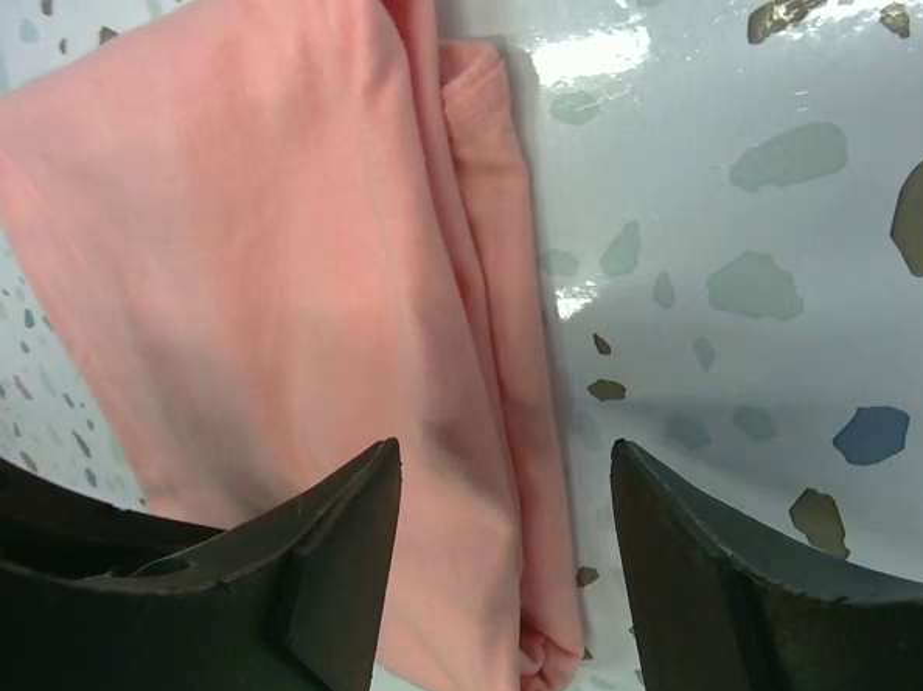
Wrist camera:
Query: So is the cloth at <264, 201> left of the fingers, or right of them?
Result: left
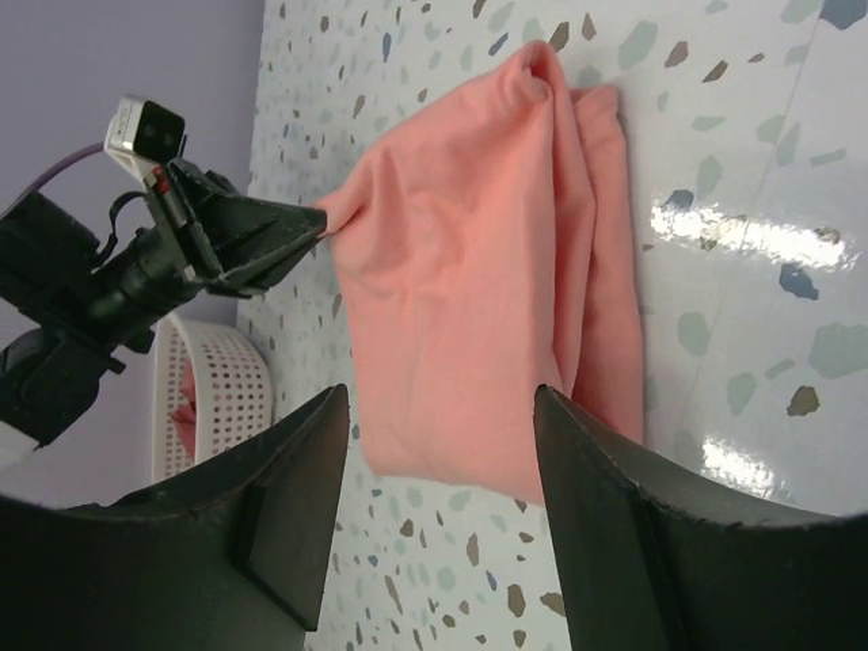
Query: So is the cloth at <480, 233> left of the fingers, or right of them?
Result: right
